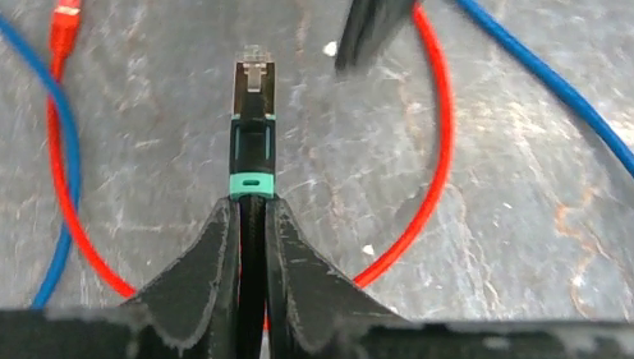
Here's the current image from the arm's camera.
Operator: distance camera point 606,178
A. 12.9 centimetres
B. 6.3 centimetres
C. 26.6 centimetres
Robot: C
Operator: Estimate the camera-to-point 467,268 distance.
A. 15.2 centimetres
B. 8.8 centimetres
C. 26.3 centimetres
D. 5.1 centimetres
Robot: C
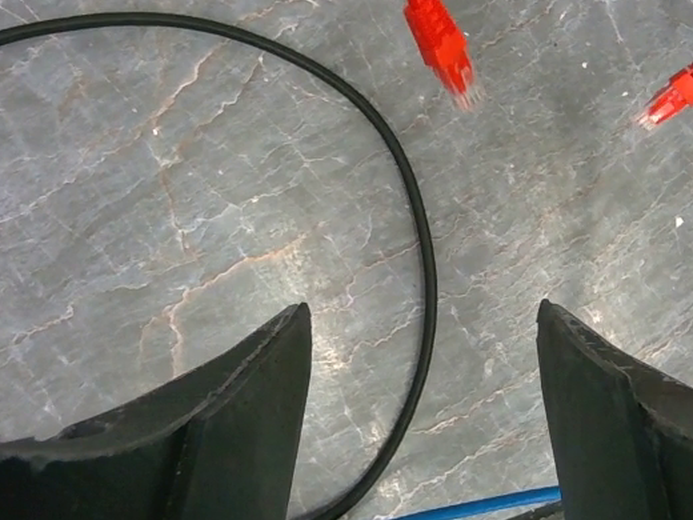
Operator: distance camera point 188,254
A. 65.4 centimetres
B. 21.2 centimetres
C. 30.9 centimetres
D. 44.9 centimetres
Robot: C
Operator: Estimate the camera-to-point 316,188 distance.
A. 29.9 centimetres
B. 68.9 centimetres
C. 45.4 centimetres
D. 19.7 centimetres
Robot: A
